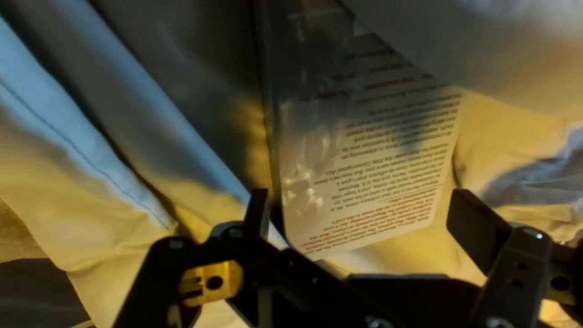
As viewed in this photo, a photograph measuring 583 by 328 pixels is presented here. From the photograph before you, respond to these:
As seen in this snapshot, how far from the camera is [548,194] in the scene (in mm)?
217

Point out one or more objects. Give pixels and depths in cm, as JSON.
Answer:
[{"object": "book", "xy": [371, 169], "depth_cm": 17.8}]

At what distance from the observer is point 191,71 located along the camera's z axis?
0.129 metres

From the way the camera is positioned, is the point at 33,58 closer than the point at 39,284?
Yes

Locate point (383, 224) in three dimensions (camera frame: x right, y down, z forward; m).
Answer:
(0.055, 0.036, 0.207)

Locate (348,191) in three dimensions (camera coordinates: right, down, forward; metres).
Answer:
(0.030, 0.014, 0.182)

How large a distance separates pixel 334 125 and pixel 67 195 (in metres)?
0.115

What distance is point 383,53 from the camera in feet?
0.472

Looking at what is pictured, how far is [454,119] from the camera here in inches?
7.01

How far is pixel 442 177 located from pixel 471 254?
70 mm

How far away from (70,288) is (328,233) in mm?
144

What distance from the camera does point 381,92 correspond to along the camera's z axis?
0.506 ft

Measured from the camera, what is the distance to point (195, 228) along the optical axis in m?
0.166

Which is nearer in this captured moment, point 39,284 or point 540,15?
point 540,15

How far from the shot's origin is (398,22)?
0.124 meters

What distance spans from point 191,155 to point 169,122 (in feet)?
0.055

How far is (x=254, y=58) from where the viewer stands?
13.5cm
